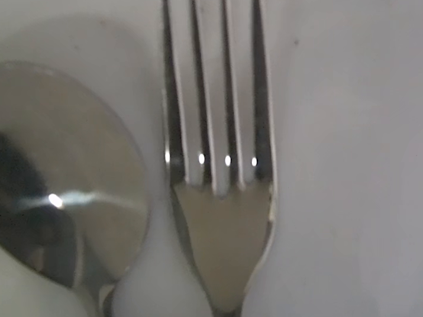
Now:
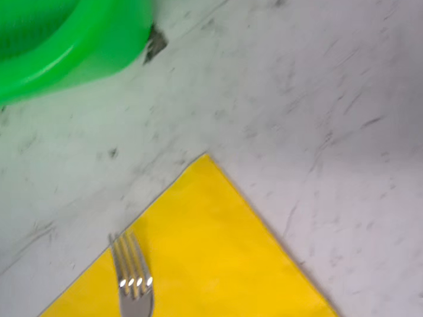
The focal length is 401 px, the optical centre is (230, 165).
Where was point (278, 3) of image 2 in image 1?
out of view
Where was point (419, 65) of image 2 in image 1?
out of view
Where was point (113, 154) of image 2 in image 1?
out of view
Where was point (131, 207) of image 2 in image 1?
out of view
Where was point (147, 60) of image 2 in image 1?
out of view
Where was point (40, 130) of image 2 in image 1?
out of view
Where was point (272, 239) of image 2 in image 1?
out of view
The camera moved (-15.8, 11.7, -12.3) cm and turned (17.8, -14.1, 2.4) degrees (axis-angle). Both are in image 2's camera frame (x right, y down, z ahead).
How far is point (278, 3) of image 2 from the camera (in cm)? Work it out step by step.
Same point in image 1: out of view, so can't triangulate
Estimated depth ≈ 24.0 cm
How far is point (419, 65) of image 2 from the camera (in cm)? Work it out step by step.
Same point in image 1: out of view, so can't triangulate
Estimated depth ≈ 21.8 cm
